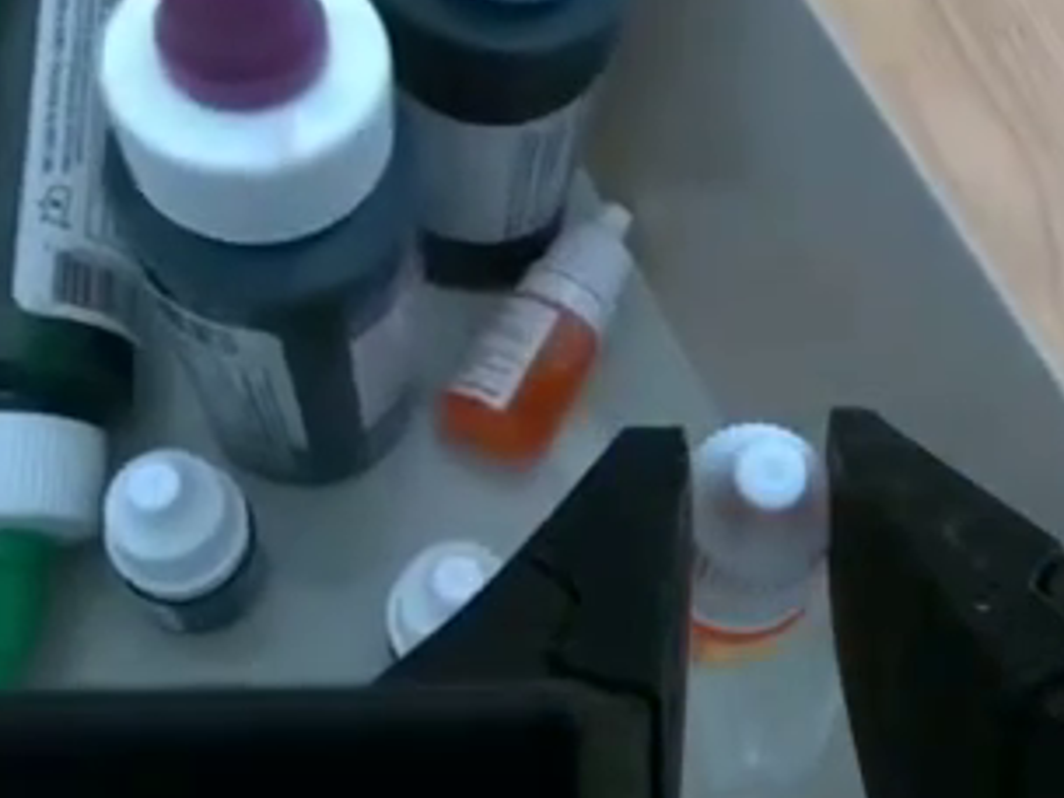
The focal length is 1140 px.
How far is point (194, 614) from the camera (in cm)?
15.9
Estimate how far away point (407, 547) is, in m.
0.185
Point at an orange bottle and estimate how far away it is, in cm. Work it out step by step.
Position in the image: (509, 397)
Edges: (502, 305), (597, 358)
Size in pixels = √((597 - 502)² + (358 - 305)²) = 109 px
Actual size ≈ 1.8 cm
Depth = focal length × actual size / size in pixels = 1140 × 1.8 / 109 = 18.8 cm
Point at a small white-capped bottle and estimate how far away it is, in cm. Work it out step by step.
Position in the image: (173, 516)
Edges: (111, 555), (255, 526)
Size in pixels = √((255 - 111)² + (555 - 526)²) = 147 px
Actual size ≈ 1.8 cm
Depth = focal length × actual size / size in pixels = 1140 × 1.8 / 147 = 14.0 cm
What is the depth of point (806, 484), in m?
0.096
